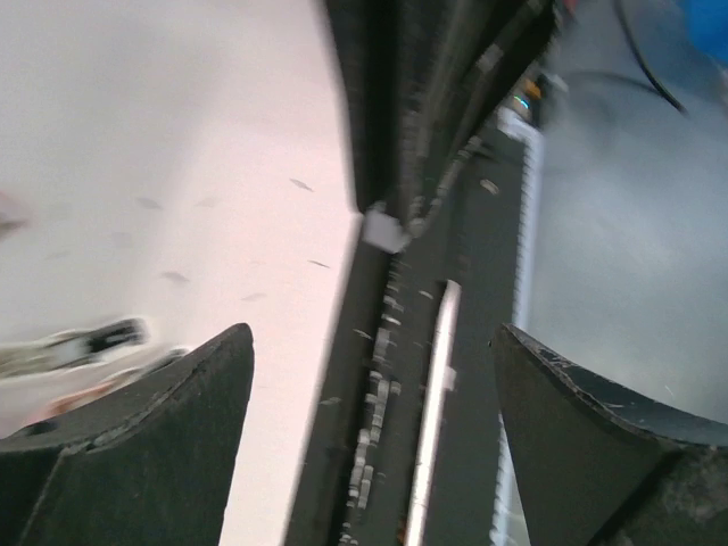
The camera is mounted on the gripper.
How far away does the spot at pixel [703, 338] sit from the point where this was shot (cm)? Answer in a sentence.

The distance from the camera to the spot at pixel [703, 338] is 49.3 cm.

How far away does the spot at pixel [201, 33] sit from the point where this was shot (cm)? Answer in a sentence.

The distance from the camera to the spot at pixel [201, 33] is 43.0 cm.

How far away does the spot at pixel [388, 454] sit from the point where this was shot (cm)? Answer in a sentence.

The distance from the camera to the spot at pixel [388, 454] is 36.9 cm.

